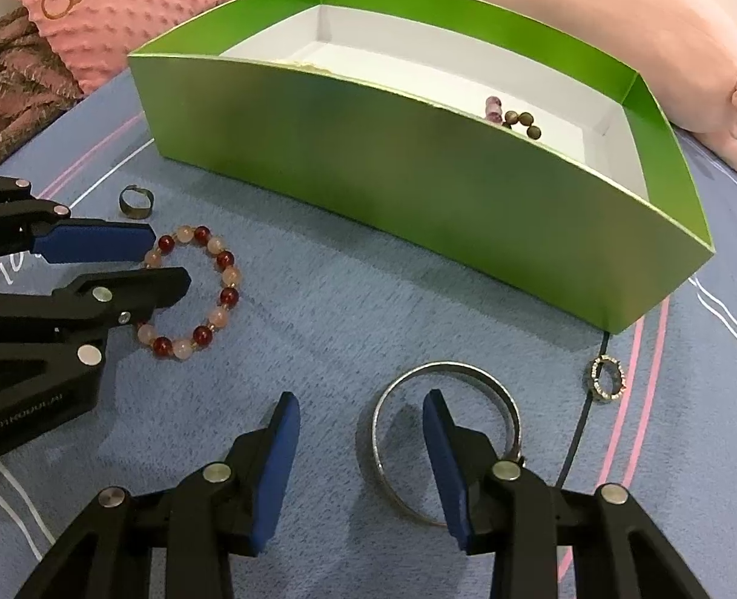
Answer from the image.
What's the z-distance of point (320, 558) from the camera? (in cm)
10.1 cm

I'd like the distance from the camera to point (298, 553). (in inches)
4.0 in

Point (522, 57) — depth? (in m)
0.227 m

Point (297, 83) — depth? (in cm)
11.8 cm

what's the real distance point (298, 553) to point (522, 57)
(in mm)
332 mm

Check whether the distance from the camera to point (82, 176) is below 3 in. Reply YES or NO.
NO

